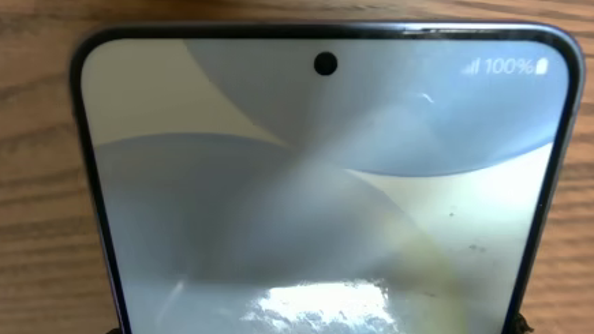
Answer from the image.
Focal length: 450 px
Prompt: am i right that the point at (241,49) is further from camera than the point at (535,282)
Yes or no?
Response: No

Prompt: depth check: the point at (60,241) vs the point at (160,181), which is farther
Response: point at (60,241)

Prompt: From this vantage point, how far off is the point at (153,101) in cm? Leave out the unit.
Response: 7.1

